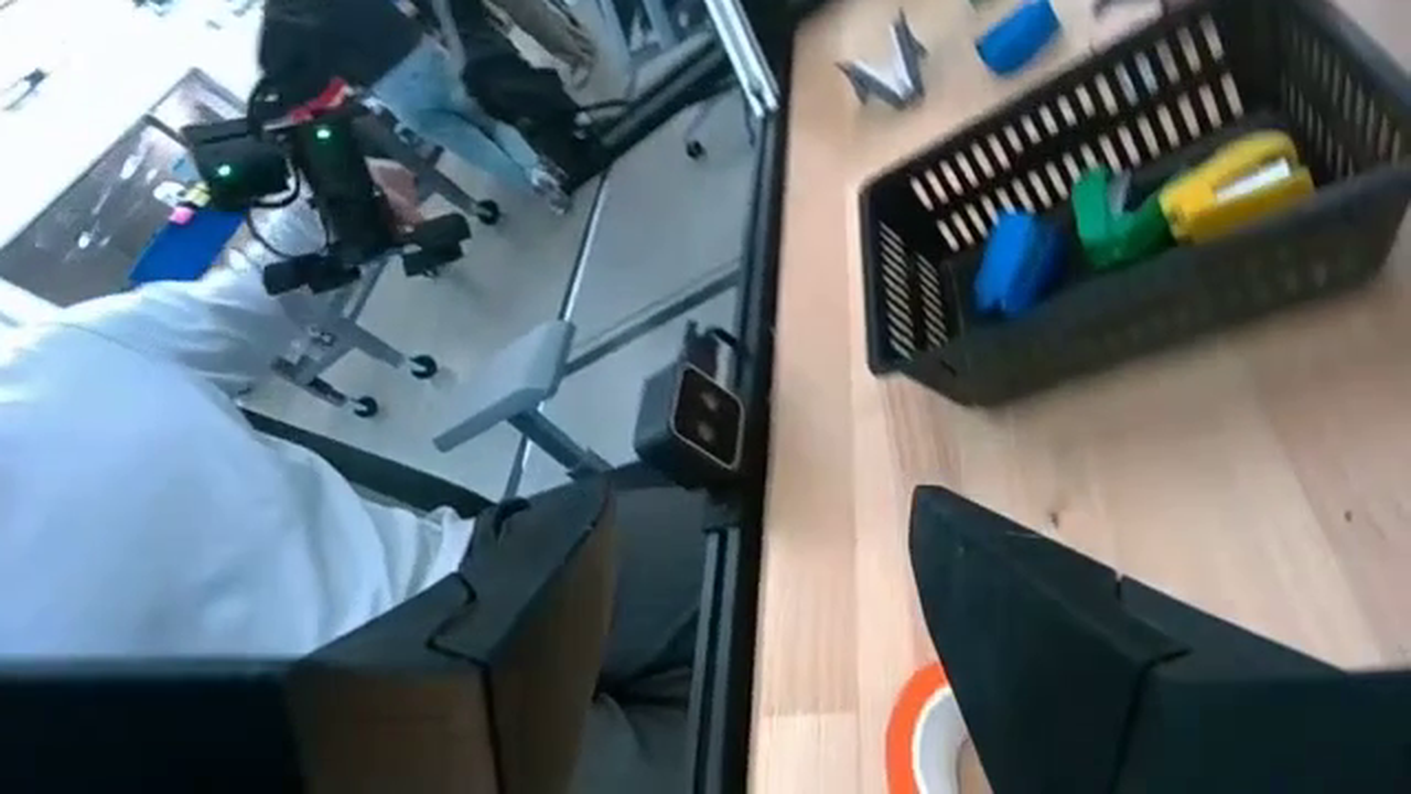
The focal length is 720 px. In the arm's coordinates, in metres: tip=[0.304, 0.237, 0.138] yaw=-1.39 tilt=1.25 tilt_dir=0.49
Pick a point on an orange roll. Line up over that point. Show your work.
Orange roll: at (931, 728)
Spot straight below the gripper: (1125, 759)
Gap right in the picture ≈ -0.040 m
Gap up in the picture ≈ 0.010 m
Picture right, in the arm's axes = (cos(yaw), sin(yaw)) = (cos(-1.39), sin(-1.39)) = (0.180, -0.984)
Picture up, in the arm's axes = (-sin(yaw), cos(yaw)) = (0.984, 0.180)
Move = gap right * picture right + gap up * picture up = -0.040 * (0.180, -0.984) + 0.010 * (0.984, 0.180) = (0.003, 0.041) m
Goal = tip + move = (0.304, 0.237) + (0.003, 0.041) = (0.307, 0.278) m
Distance to move = sqrt(0.003^2 + 0.041^2) = 0.041 m
Lined up before moving (within 0.02 m)? 0.041 >= 0.02, so no
